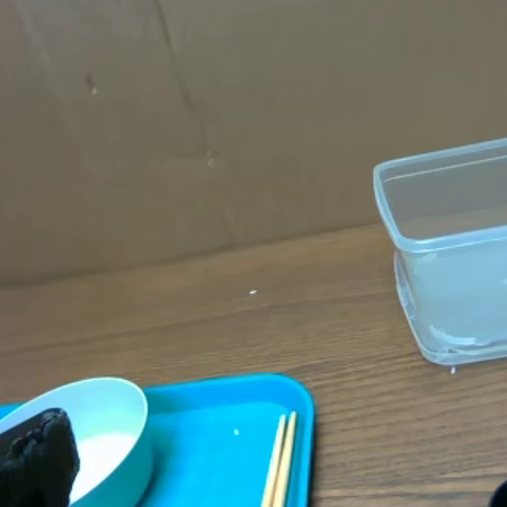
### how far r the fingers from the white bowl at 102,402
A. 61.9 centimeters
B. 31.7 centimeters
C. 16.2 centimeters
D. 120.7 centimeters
B.

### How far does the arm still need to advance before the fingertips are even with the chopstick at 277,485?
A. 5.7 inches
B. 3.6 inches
A.

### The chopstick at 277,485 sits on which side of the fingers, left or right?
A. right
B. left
B.

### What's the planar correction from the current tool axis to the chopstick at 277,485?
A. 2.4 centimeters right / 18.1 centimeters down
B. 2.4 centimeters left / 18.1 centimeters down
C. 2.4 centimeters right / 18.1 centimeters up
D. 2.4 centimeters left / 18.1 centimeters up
B.

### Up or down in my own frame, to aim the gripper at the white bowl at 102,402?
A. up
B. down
B.

